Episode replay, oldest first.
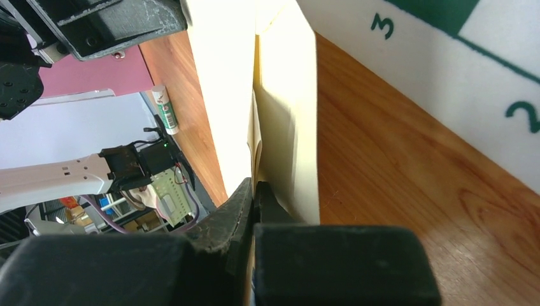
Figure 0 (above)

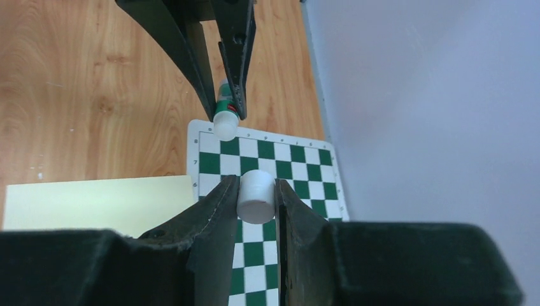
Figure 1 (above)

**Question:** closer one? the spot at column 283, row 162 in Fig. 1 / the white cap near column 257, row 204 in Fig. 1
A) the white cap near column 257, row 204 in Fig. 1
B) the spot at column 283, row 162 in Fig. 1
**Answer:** A) the white cap near column 257, row 204 in Fig. 1

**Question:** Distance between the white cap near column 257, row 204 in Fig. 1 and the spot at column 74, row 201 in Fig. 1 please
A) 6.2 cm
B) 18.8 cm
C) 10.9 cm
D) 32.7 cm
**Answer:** D) 32.7 cm

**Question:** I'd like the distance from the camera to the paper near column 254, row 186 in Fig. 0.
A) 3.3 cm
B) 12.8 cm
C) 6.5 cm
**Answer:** B) 12.8 cm

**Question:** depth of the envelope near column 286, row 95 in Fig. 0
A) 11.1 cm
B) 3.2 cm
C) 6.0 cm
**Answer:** A) 11.1 cm

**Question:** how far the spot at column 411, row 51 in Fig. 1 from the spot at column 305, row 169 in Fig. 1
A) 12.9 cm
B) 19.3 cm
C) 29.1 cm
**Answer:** C) 29.1 cm

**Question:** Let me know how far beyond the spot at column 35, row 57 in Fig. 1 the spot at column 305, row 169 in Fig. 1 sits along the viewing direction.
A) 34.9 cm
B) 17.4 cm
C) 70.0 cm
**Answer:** B) 17.4 cm

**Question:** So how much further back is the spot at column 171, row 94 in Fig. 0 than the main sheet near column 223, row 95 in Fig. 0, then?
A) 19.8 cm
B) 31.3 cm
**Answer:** A) 19.8 cm

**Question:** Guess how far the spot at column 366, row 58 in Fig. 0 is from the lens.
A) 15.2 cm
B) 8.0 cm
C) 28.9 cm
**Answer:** B) 8.0 cm

